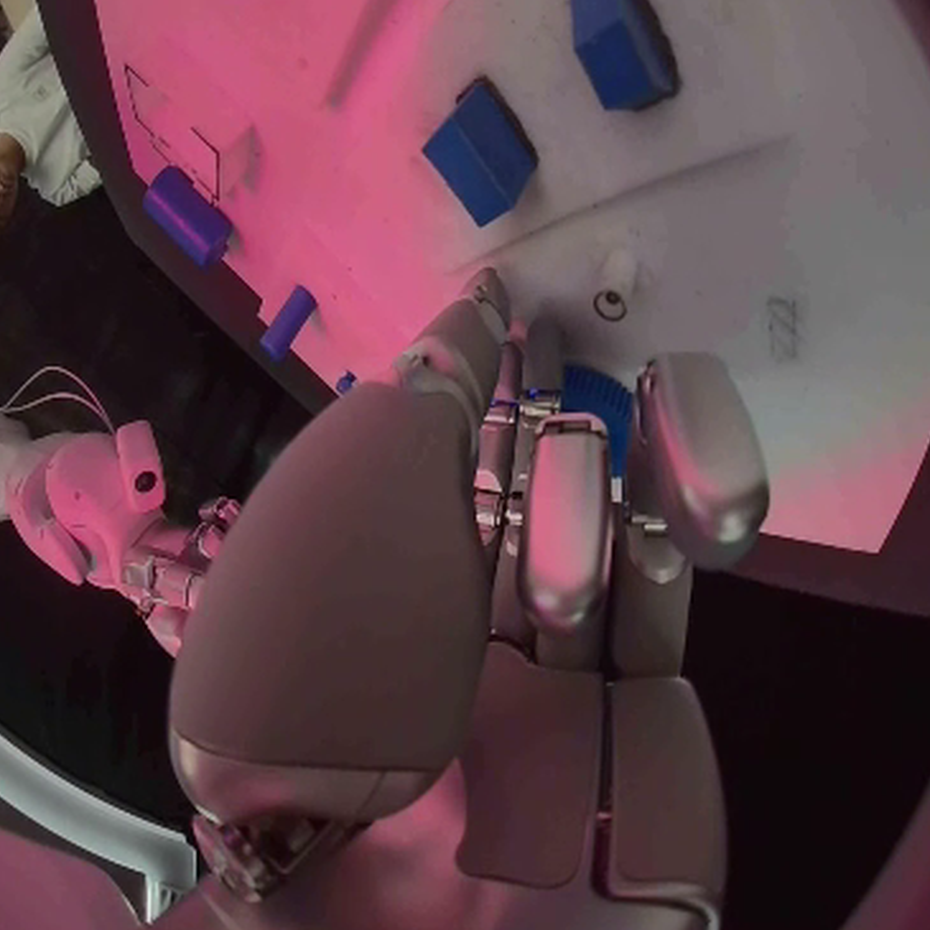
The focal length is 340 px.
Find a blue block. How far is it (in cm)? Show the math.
Location: (482, 151)
Edges: (452, 112), (517, 197)
Size in the image = sqrt((517 - 452)^2 + (197 - 112)^2) = 107 px
True size: about 2.0 cm
Distance from the camera = focal length * true size / size in the image = 340 * 2.0 / 107 = 6.4 cm
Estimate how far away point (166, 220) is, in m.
0.167
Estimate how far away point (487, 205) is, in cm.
6.9
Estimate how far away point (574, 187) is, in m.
0.069
